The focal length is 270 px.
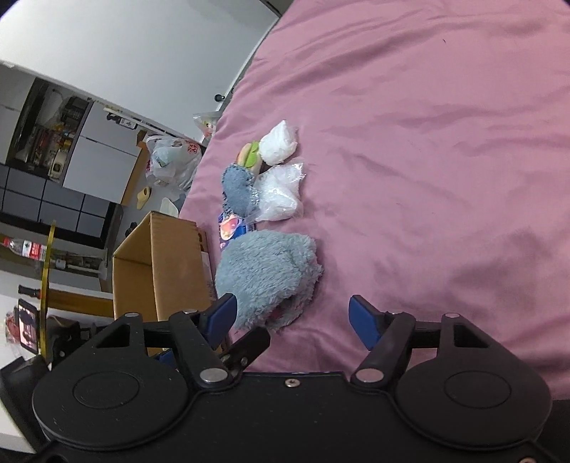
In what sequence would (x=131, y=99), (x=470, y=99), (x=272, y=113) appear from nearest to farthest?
1. (x=470, y=99)
2. (x=272, y=113)
3. (x=131, y=99)

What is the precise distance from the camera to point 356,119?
0.767ft

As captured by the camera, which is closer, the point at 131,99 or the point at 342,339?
the point at 342,339

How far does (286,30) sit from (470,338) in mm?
468

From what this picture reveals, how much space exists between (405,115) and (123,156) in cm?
237.7

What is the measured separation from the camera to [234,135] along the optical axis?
36.2cm

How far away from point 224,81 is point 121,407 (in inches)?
56.82

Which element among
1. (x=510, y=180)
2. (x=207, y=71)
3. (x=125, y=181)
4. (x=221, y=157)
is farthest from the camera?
(x=125, y=181)

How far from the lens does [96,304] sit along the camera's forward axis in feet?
2.468

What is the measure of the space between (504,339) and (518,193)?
95 mm

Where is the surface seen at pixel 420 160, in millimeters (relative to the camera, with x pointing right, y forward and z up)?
(99, 185, 58)

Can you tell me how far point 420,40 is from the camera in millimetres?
192

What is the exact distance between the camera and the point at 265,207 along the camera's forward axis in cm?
25.8

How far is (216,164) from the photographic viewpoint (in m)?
0.378

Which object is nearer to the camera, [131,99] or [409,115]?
[409,115]

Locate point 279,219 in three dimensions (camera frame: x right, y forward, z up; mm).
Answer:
(-13, 266, 15)

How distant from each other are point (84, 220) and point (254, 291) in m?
2.968

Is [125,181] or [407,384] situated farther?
[125,181]

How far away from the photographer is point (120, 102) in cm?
89.0

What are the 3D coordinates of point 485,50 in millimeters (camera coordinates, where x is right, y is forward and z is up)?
(173, 147, 166)

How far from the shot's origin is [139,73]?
2.900 feet

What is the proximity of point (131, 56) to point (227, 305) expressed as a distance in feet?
4.170

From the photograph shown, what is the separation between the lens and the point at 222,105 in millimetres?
1179
